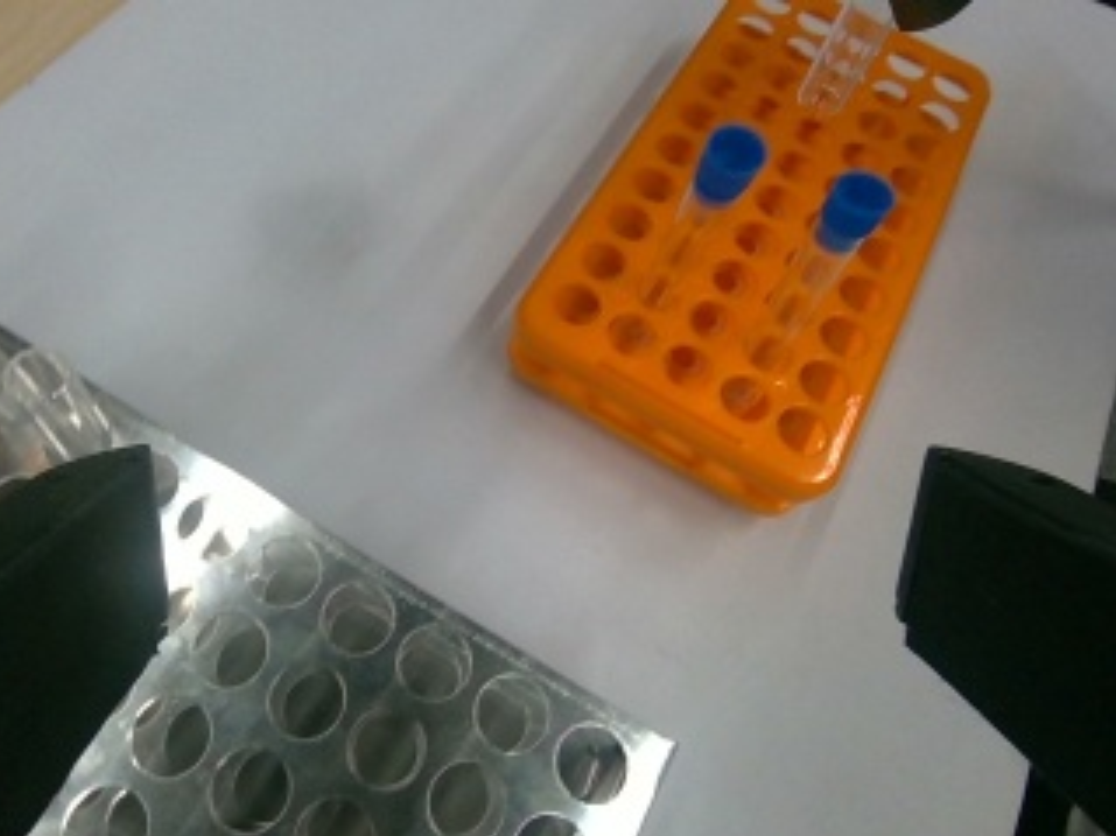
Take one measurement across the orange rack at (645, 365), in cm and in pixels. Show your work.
Real size ≈ 12.1 cm
Edges: (618, 165), (903, 308)
Apparent size = √((903 - 618)² + (308 - 165)²) = 319 px
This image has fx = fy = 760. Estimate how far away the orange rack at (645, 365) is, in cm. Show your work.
Depth = focal length · real size / apparent size = 760 · 12.1 / 319 = 28.8 cm
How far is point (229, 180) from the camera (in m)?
0.340
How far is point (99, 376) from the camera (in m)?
0.297
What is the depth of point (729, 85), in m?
0.331
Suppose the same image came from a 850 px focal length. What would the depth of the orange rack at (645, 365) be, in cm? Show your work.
Depth = focal length · real size / apparent size = 850 · 12.1 / 319 = 32.2 cm
